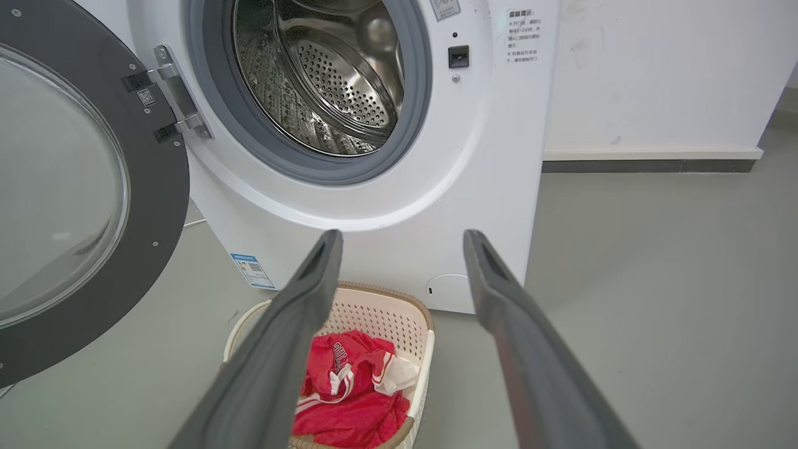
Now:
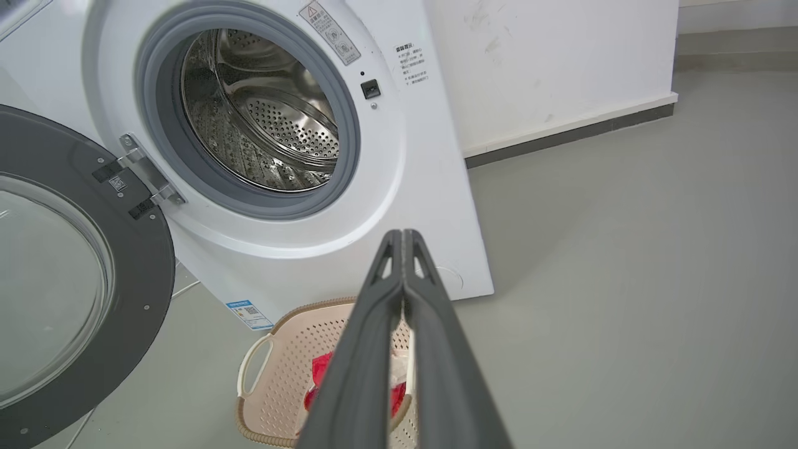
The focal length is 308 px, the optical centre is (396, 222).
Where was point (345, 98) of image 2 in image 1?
[425, 60]
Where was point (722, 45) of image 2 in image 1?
out of view
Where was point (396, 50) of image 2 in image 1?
[510, 14]
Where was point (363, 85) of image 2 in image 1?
[451, 49]
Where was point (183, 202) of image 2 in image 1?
[209, 137]
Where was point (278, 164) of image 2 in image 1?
[315, 120]
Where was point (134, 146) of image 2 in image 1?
[169, 61]
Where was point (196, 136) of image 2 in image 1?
[238, 66]
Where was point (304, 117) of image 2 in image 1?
[356, 75]
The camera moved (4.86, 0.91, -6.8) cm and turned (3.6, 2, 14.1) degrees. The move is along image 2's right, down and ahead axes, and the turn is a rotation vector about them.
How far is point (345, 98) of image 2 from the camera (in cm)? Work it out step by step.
In image 1: (425, 60)
Lens distortion: small
Corrected for the turn = (425, 60) rotated by (-3.6, -2, -14.1) degrees = (377, 83)
Disparity in x = 377 - 345 = 32 px
Pixels from centre = 377 - 396 = -19 px
Depth = (focal length × move right - pixels from centre × move ahead) / disparity = (308 × 4.86 - (-19) × (-6.8)) / 32 = (1496.88 - 129.2) / 32 = 1367.68 / 32 = 42.7 cm
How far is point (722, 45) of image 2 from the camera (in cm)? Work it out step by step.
In image 1: out of view, so can't triangulate
Estimated depth ≈ 107.7 cm
